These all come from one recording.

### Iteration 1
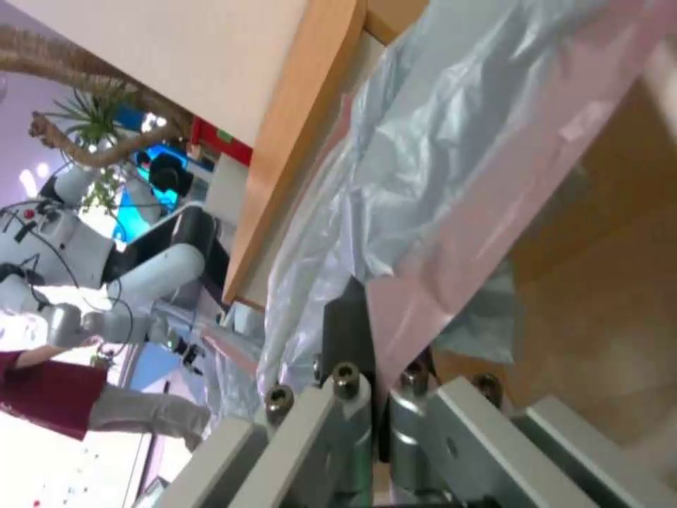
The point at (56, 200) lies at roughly 1.47 meters from the camera.
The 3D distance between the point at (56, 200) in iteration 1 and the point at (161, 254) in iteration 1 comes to 0.52 meters.

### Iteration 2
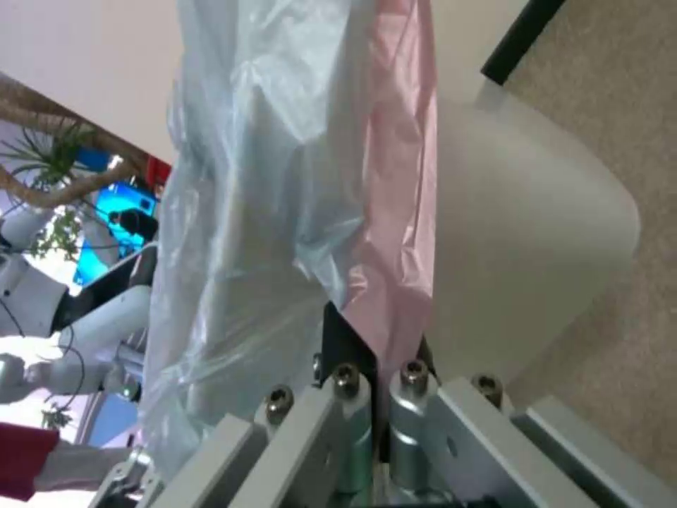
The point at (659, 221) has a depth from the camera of 0.42 meters.
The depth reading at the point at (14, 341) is 1.29 meters.
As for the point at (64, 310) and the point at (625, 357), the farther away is the point at (64, 310).
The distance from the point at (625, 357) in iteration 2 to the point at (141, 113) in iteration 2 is 0.87 meters.

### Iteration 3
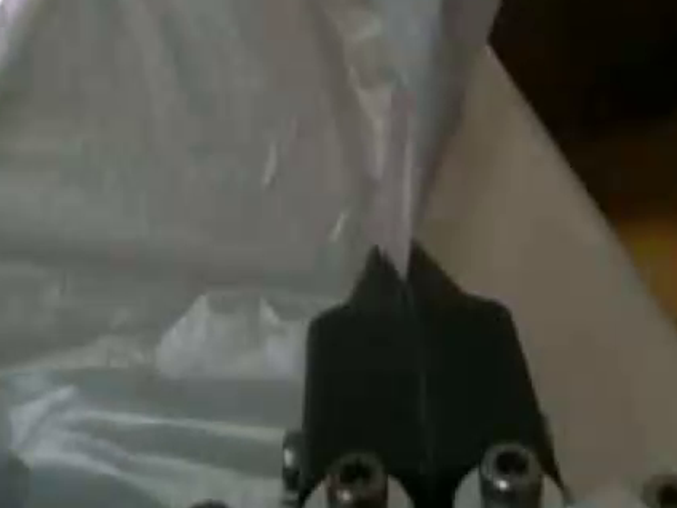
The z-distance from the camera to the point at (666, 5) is 0.80 meters.
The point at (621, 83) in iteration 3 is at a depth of 0.81 meters.
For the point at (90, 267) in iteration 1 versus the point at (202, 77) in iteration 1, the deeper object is the point at (90, 267) in iteration 1.
